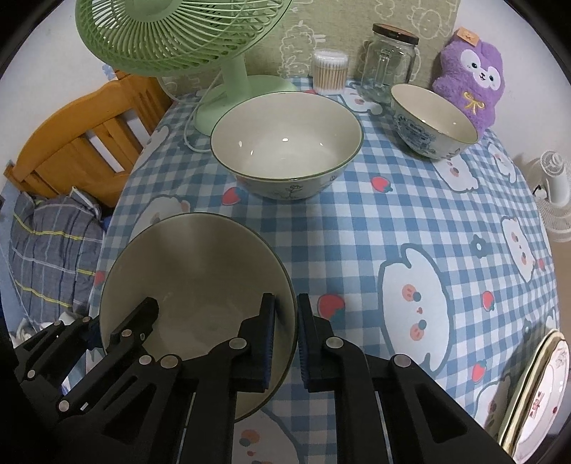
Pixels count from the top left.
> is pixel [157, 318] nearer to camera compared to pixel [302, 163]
Yep
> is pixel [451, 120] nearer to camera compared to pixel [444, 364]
Nope
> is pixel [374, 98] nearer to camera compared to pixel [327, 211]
Nope
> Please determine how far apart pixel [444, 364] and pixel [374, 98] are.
My estimate is 0.378 metres.
